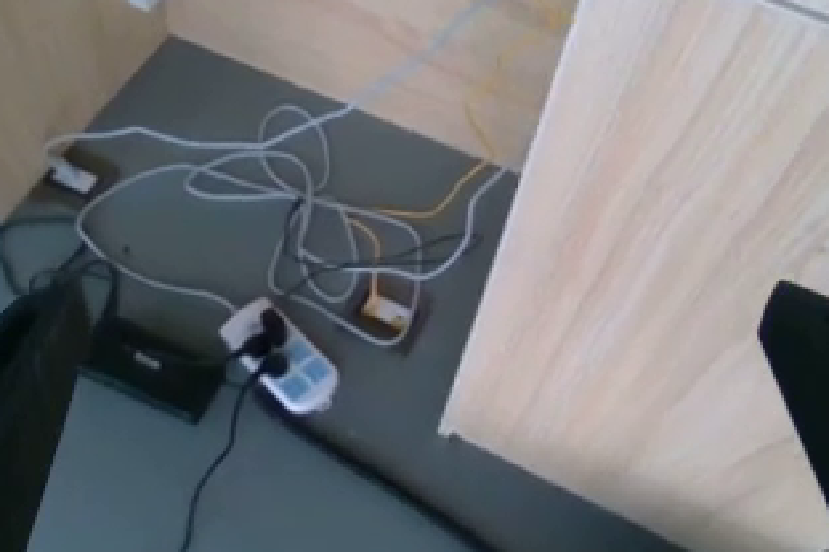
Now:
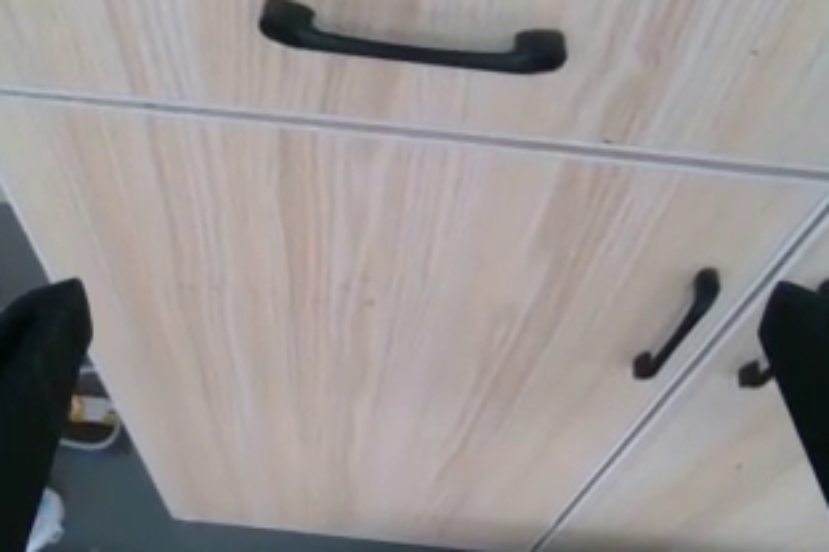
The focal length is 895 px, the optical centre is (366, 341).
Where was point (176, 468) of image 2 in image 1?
[489, 373]
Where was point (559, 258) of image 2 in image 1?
out of view
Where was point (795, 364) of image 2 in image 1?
on the gripper
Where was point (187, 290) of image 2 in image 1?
[654, 189]
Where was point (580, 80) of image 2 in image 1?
out of view
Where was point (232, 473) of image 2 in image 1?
[538, 395]
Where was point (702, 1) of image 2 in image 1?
out of view
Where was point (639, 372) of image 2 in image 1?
out of view
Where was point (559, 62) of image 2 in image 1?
out of view
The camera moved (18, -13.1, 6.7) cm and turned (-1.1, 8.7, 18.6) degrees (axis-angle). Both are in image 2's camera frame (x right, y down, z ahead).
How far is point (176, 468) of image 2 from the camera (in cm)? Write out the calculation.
In image 1: (489, 373)
Lens distortion: small
With the camera's turn undone = (489, 373) rotated by (1.1, -8.7, -18.6) degrees = (356, 337)
Parallax in x = 356 − 176 = 180 px
Pixels from centre = 356 − 366 = -10 px
Depth = (focal length × move right − pixels from centre × move ahead) / parallax = (895 × 18 − (-10) × 6.7) / 180 = (16110 − (-67)) / 180 = 16177 / 180 = 89.9 cm
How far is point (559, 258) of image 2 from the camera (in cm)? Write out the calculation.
In image 1: out of view, so can't triangulate
Estimated depth ≈ 52.0 cm
